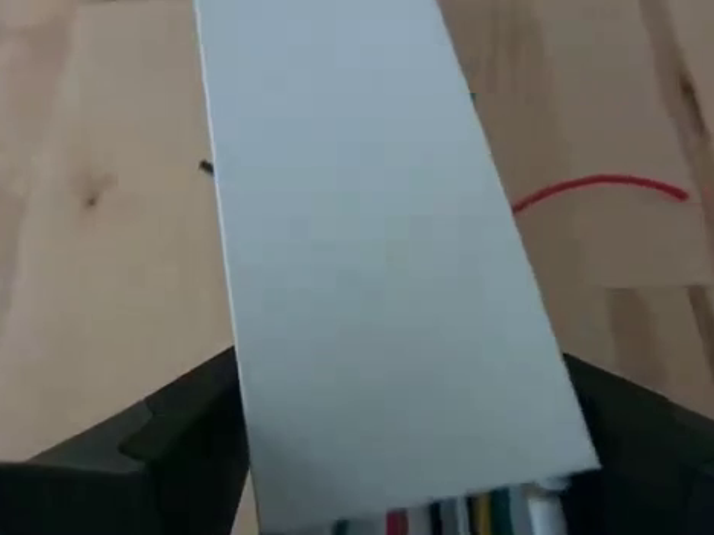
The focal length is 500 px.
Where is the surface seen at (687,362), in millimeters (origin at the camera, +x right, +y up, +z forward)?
(87, -25, 132)

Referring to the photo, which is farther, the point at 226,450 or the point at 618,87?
the point at 618,87

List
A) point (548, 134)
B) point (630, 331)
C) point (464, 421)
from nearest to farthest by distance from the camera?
point (464, 421) → point (630, 331) → point (548, 134)

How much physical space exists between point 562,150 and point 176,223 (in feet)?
0.401

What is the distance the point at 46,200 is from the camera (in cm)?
15.7

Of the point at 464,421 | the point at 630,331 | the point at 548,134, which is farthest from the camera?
the point at 548,134

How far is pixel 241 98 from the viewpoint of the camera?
94 mm

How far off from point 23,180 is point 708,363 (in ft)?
0.697

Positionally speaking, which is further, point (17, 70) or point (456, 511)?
point (17, 70)

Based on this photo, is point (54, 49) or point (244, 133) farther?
point (54, 49)

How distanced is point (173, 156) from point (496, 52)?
114mm

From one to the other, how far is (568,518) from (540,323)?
1.33 inches

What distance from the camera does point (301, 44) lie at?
99mm

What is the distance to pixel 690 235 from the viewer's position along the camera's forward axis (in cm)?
14.4

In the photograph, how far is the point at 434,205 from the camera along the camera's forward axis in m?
0.086

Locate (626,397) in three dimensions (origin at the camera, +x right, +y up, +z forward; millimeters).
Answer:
(41, -20, 76)

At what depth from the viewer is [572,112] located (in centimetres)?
16.0

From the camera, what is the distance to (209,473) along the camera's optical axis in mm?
74

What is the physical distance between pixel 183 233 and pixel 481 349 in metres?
0.106

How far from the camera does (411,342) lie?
78 millimetres

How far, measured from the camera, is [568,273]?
0.464 ft

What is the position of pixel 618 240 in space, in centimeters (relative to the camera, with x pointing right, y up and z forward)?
(7.5, 0.8, 14.5)

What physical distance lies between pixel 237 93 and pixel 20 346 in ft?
0.343
